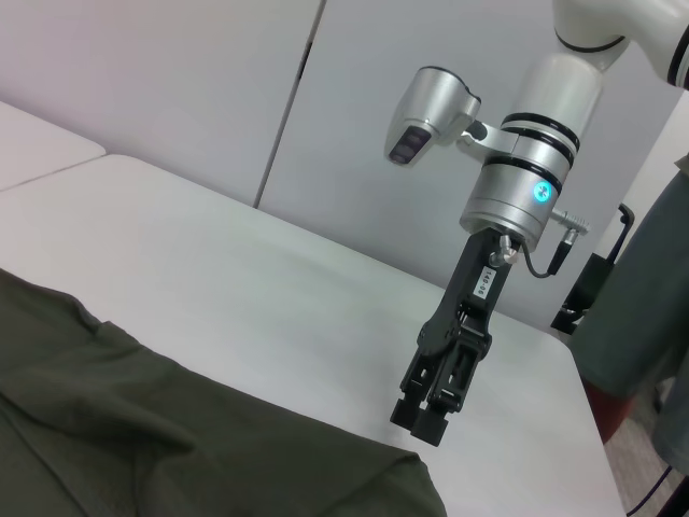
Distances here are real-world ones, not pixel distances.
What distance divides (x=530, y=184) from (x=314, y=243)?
36.0 centimetres

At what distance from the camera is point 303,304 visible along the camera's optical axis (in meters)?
0.61

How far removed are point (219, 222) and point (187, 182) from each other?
0.342 ft

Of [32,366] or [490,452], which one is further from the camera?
[490,452]

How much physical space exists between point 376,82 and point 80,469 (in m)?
0.53

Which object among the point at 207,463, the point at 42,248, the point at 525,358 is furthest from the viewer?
the point at 525,358

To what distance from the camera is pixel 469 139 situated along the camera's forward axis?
0.46 metres

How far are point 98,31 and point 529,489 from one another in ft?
2.17

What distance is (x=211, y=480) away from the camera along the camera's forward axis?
35.7 centimetres

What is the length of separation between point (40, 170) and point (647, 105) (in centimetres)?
63.3

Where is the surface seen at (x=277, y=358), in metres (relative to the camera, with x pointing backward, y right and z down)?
(-0.515, -0.047, 0.075)

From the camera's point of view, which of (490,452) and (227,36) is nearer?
(490,452)

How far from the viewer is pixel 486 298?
42.7 cm

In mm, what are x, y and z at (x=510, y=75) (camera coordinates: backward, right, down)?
(-708, 186, -200)

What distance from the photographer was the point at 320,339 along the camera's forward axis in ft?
1.86

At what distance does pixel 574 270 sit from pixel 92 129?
0.60 metres

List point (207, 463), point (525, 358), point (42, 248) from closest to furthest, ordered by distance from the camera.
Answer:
point (207, 463) < point (42, 248) < point (525, 358)

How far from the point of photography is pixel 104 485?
1.113 ft

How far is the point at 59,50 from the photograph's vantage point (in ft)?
2.55

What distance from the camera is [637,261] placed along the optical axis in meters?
1.10

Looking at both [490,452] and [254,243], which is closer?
[490,452]

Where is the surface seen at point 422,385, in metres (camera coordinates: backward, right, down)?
(-0.438, 0.057, 0.082)

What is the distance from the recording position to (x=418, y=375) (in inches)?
17.38
